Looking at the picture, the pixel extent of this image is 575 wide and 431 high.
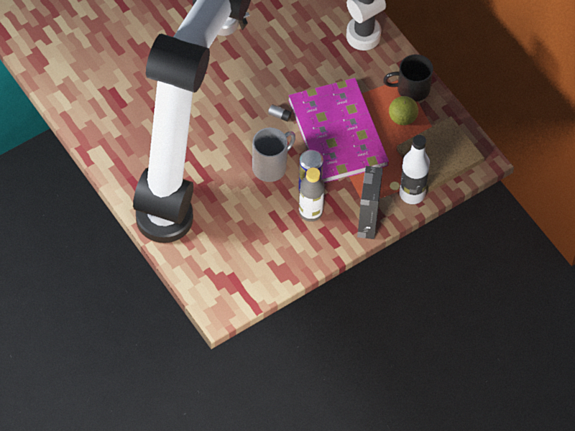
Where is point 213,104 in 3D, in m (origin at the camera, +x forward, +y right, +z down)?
(5.416, -0.177, -0.264)

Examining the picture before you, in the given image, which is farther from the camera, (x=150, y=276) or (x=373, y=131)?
(x=150, y=276)

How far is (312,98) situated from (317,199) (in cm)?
33.3

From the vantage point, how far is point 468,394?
19.292 feet

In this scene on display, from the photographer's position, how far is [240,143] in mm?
5363

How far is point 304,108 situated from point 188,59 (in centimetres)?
61.2

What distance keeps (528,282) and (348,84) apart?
934mm

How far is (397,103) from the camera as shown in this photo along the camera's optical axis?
17.574ft

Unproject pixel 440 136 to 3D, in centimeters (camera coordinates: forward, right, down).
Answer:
(535.7, 35.9, -18.5)

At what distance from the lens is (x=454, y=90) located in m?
6.173

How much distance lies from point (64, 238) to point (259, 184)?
95.3 centimetres

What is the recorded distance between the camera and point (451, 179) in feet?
17.452

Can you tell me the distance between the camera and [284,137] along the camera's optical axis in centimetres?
524.3

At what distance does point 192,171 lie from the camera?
5322 millimetres

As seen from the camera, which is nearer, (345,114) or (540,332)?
(345,114)

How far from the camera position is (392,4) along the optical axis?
625.0 cm

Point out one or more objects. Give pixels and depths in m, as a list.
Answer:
- book [338,128]: 5.364 m
- bottle [415,172]: 5.169 m
